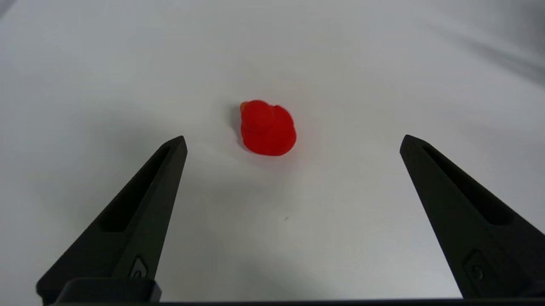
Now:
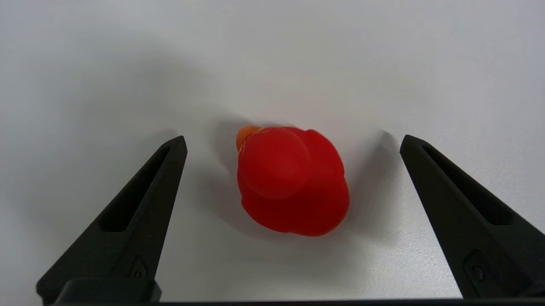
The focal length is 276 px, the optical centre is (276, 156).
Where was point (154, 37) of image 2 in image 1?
[196, 67]
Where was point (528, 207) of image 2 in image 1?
[397, 145]
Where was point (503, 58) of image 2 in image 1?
[382, 70]
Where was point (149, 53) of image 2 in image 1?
[193, 75]
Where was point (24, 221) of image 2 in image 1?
[125, 165]
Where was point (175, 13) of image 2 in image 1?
[207, 54]
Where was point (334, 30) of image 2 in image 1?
[292, 60]
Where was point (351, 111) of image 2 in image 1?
[302, 100]
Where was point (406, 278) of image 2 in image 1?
[333, 185]
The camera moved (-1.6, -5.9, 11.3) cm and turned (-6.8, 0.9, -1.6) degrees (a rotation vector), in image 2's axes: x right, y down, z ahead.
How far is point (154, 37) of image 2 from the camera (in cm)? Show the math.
Same point in image 1: (196, 67)
Lens distortion: small
With the camera's turn undone = (196, 67) rotated by (6.8, -0.9, 1.6) degrees = (190, 26)
Disparity in x = 190 - 154 = 36 px
Pixels from centre = 190 - 276 = -86 px
Depth = (focal length * move right - pixels from centre * move ahead) / disparity = (276 * (-1.6) - (-86) * 11.3) / 36 = (-441.6 - (-971.8)) / 36 = 530.2 / 36 = 14.7 cm
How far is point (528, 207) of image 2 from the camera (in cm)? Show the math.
Same point in image 1: (397, 145)
Lens distortion: small
With the camera's turn undone = (397, 145) rotated by (6.8, -0.9, 1.6) degrees = (394, 115)
Disparity in x = 394 - 528 = -134 px
Pixels from centre = 394 - 276 = 118 px
Depth = (focal length * move right - pixels from centre * move ahead) / disparity = (276 * (-1.6) - 118 * 11.3) / (-134) = (-441.6 - 1333.4) / (-134) = -1775 / (-134) = 13.2 cm
